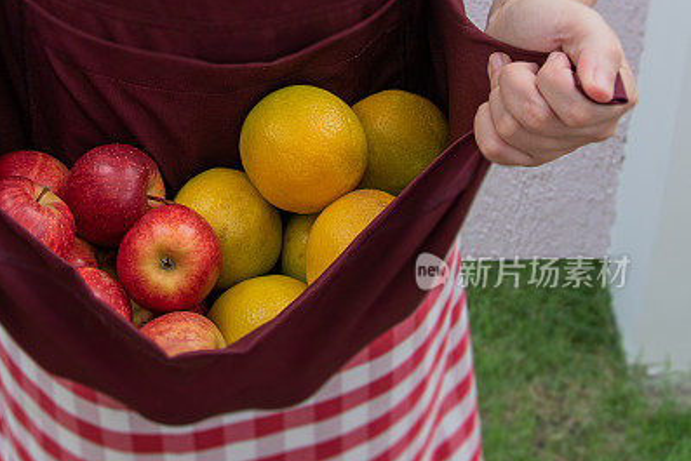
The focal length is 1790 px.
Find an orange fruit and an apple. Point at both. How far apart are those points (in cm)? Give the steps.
Orange fruit: pixel (303, 148), depth ≈ 113.9 cm
Apple: pixel (169, 258), depth ≈ 115.2 cm
Difference across the image ≈ 11.0 cm
Depth difference = 115.2 - 113.9 = 1.3 cm
Total distance = √(difference across the image² + depth difference²) = √(11.0² + 1.3²) = 11.1 cm
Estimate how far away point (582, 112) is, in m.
0.984
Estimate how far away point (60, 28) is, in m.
1.164
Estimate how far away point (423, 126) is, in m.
1.188
